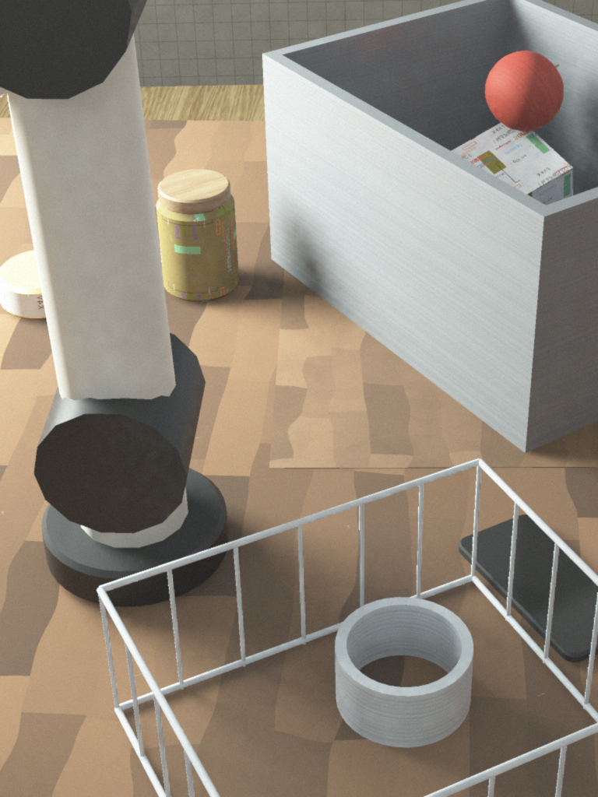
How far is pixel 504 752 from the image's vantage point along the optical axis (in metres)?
0.924

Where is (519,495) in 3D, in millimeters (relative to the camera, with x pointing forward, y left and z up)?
(1138, -176, -77)

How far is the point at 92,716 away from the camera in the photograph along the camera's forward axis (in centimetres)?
95.9

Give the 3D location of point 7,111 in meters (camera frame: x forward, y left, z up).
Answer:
(3.628, 0.742, 0.730)

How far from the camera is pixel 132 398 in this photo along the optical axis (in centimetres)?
97.3

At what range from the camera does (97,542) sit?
1.052 metres

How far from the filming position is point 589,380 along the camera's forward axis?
3.881 ft

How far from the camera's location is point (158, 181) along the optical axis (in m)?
1.615

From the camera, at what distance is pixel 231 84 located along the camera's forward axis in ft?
12.229

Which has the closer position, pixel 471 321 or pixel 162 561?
pixel 162 561

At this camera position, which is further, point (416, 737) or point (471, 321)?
point (471, 321)

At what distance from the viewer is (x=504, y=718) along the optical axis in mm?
947

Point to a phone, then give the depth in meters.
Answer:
[537, 583], 1.042 meters

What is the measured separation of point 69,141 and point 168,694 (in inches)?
14.88

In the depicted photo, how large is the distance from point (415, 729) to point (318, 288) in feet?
1.891

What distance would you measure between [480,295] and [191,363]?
0.258m

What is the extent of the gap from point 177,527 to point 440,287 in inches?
12.58

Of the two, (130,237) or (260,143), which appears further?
(260,143)
